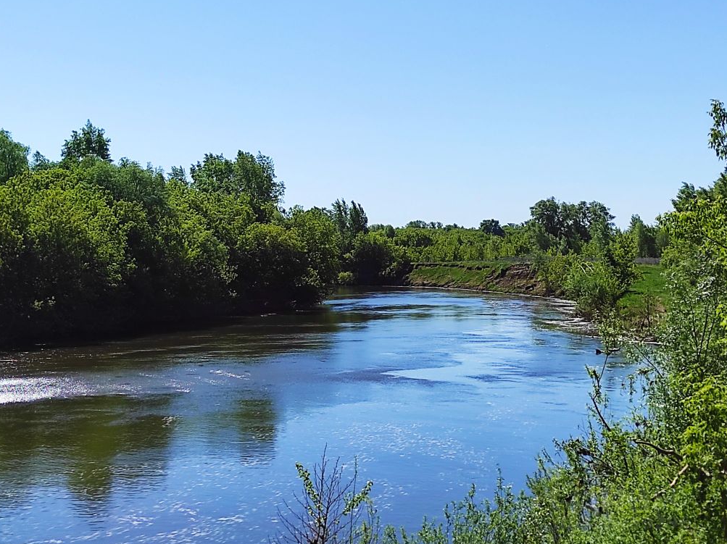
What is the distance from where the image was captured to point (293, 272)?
2929 inches

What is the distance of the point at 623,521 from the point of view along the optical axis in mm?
8914

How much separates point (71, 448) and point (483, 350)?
2724cm

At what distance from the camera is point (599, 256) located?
7191cm

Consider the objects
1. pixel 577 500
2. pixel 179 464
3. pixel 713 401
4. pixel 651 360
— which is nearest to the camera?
pixel 713 401

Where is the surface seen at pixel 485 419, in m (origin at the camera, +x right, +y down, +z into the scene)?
(4.21, 5.12, 26.06)

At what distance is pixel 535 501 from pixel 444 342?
35.9 m

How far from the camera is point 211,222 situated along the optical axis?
7351 centimetres

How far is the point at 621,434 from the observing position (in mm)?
11270

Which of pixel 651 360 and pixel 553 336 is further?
pixel 553 336

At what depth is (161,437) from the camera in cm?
2383

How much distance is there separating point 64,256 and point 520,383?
30.9 meters

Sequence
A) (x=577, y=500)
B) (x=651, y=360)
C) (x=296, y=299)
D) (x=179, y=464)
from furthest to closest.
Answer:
(x=296, y=299) → (x=179, y=464) → (x=651, y=360) → (x=577, y=500)

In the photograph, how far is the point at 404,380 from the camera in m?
34.5

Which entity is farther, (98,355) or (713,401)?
(98,355)

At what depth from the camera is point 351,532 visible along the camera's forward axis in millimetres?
11457

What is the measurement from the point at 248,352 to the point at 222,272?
24621 mm

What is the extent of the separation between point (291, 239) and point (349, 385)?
142ft

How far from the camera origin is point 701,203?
11.0 meters

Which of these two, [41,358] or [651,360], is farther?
[41,358]

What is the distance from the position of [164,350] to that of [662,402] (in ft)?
112

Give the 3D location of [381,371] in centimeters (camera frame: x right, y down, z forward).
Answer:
(89, 494, 3698)

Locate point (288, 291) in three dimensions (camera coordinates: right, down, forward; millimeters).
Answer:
(-7509, 1973, 75084)
